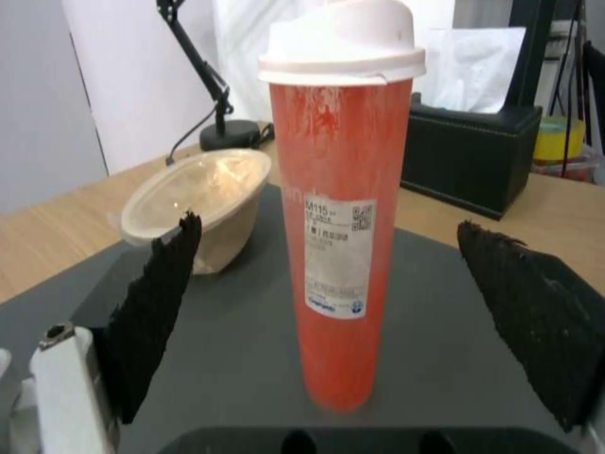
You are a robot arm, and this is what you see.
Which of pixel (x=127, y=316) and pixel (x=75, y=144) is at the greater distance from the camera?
Pixel (x=75, y=144).
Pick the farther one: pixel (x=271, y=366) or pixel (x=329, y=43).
Pixel (x=271, y=366).
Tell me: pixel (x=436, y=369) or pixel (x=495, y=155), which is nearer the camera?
Pixel (x=436, y=369).
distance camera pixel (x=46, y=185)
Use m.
0.877 m.
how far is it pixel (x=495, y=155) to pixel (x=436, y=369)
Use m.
0.259 m.
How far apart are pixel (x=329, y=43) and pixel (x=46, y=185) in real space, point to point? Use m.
1.060 m.
